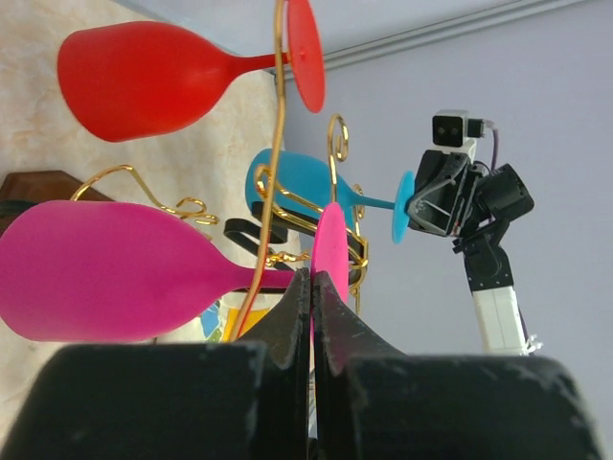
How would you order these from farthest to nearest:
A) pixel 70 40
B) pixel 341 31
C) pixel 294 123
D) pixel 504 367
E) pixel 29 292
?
pixel 294 123 > pixel 341 31 > pixel 70 40 > pixel 29 292 > pixel 504 367

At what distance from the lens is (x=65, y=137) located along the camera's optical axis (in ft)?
1.249

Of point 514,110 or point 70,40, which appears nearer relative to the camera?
point 70,40

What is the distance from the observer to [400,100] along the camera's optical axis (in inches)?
32.78

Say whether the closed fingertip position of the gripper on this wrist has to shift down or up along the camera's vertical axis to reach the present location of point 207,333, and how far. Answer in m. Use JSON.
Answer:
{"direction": "down", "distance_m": 0.117}

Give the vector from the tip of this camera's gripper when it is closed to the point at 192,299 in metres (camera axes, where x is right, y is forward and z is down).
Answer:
(-0.058, 0.029, 0.014)

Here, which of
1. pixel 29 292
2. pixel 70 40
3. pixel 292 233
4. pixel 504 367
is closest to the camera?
pixel 504 367

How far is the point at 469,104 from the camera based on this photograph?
2.572 feet

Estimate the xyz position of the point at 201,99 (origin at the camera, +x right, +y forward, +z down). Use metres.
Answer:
(-0.079, 0.268, -0.094)

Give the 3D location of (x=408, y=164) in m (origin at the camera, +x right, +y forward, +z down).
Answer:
(0.221, 0.851, -0.151)

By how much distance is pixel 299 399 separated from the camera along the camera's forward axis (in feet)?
0.163

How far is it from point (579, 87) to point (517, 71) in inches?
4.56

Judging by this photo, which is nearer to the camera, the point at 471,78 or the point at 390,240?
the point at 471,78

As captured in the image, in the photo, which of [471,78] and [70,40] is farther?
[471,78]

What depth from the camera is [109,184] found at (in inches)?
16.76

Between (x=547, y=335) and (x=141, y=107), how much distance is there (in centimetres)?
88.7

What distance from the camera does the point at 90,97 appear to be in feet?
0.837

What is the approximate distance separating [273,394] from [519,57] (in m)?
0.888

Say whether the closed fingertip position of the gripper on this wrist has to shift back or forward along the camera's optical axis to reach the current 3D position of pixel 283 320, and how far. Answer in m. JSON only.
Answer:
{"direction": "back", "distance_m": 0.056}

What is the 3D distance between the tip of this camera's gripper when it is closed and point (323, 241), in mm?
20

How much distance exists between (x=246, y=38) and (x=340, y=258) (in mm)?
647

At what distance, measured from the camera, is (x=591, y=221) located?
2.416ft

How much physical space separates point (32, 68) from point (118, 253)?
0.306m

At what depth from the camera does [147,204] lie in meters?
0.486

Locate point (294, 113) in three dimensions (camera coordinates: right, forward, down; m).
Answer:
(-0.042, 0.929, -0.291)

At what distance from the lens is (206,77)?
0.259 metres
